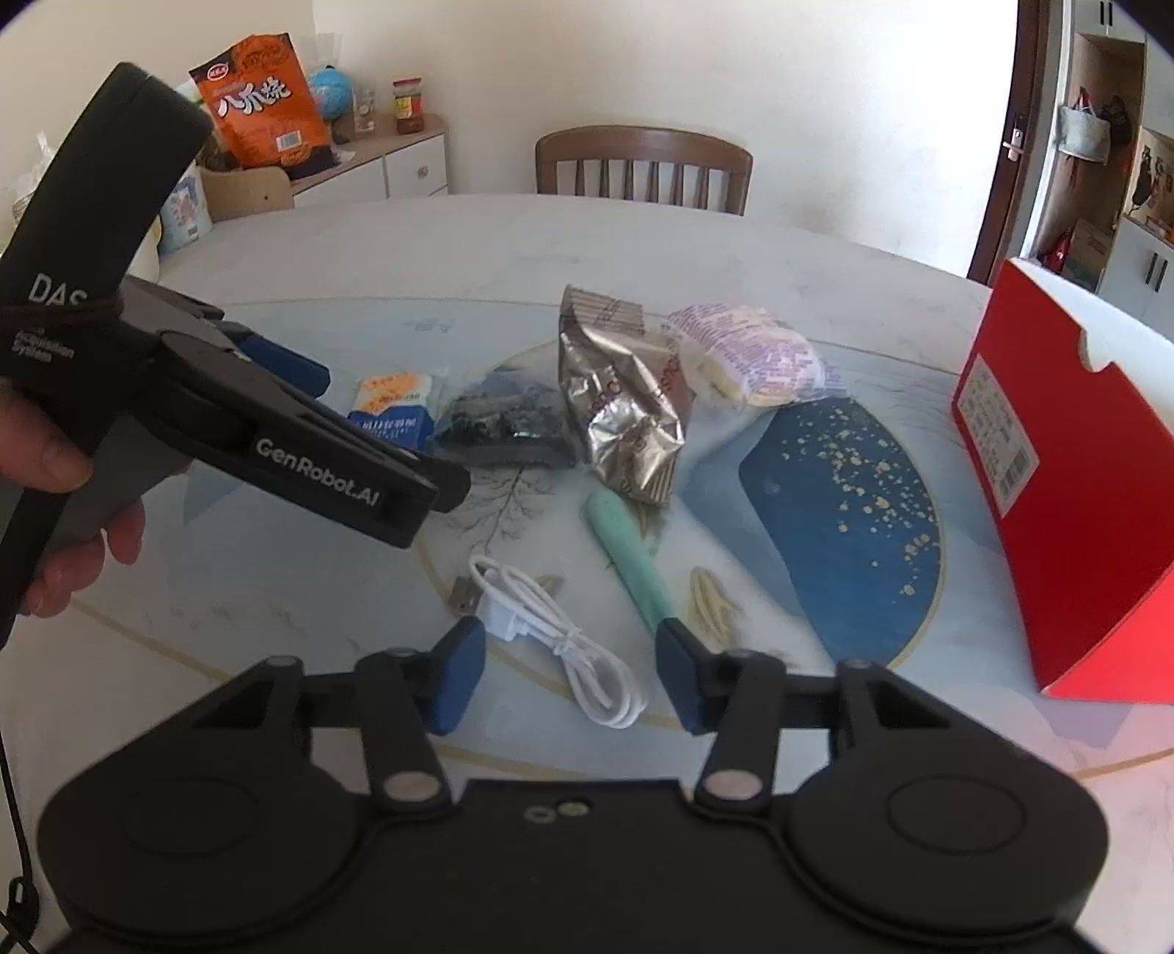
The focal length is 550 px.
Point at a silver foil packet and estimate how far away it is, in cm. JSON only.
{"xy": [621, 379], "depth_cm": 21.3}
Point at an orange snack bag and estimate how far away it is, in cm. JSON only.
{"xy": [254, 91], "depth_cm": 51.4}
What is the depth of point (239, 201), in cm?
61.7
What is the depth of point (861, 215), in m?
1.002
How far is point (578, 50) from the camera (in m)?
0.869
